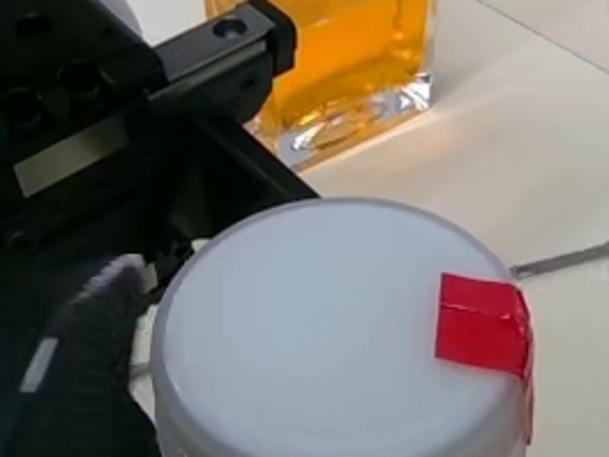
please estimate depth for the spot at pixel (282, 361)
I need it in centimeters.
Around 9.2 centimeters.
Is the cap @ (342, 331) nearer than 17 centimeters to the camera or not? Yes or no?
Yes
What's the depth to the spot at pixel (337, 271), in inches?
Roughly 4.0 inches from the viewpoint.
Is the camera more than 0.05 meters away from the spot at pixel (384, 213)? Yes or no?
Yes
